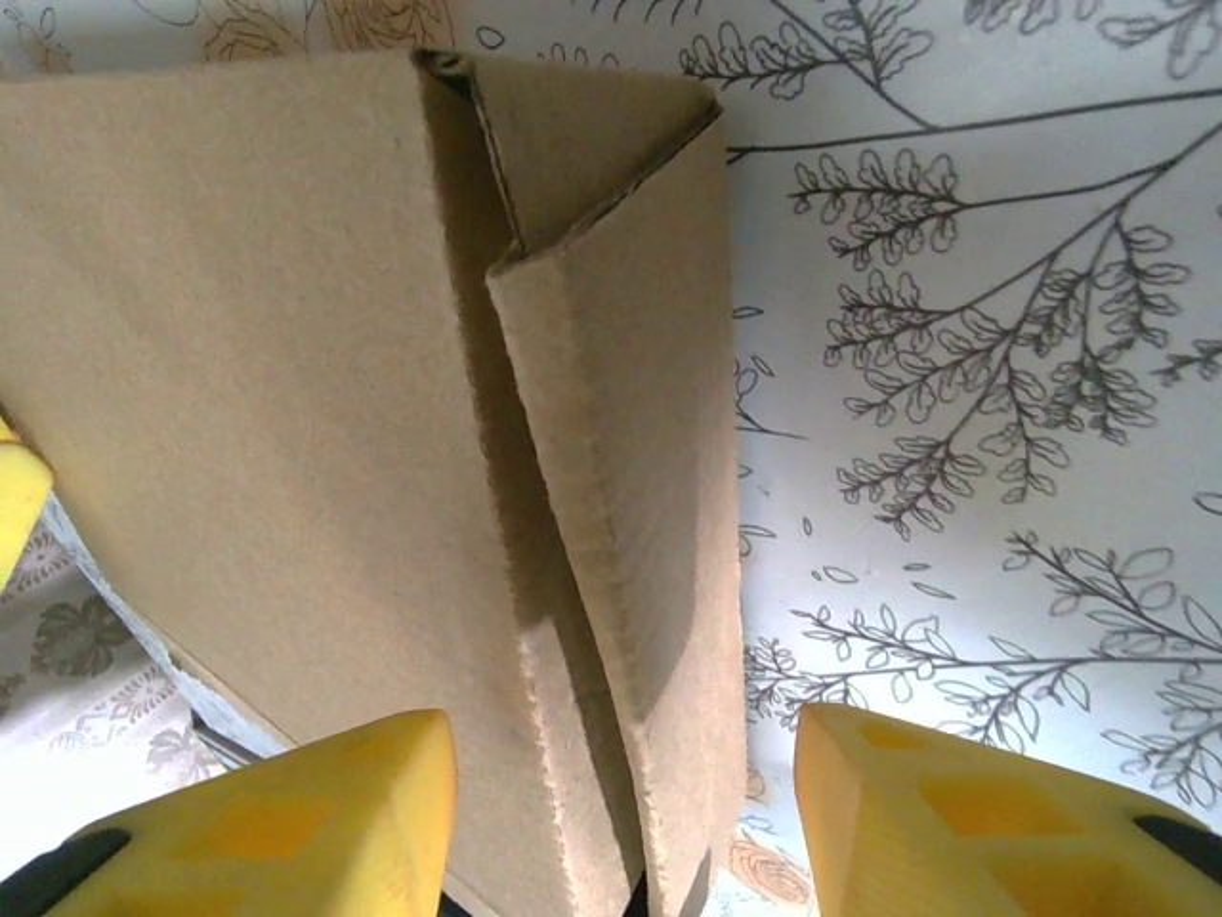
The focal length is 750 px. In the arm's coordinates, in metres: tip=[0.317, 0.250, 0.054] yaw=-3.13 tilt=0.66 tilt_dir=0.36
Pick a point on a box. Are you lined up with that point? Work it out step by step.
Box: at (249, 383)
Where the gripper would land if lowered vertically: (658, 700)
Error right in the image ≈ -0.058 m
Error up in the image ≈ 0.035 m
Image right, in the arm's axes = (cos(yaw), sin(yaw)) = (cos(-3.13), sin(-3.13)) = (-1.000, -0.012)
Image up, in the arm's axes = (-sin(yaw), cos(yaw)) = (0.012, -1.000)
Move = error right · image right + error up · image up = -0.058 · (-1.000, -0.012) + 0.035 · (0.012, -1.000) = (0.058, -0.034) m
New position = tip + move = (0.317, 0.250) + (0.058, -0.034) = (0.375, 0.216) m
Distance to move = √(0.058² + (-0.034)²) = 0.067 m
Lined up (within 0.02 m)? 0.067 ≥ 0.02, so no
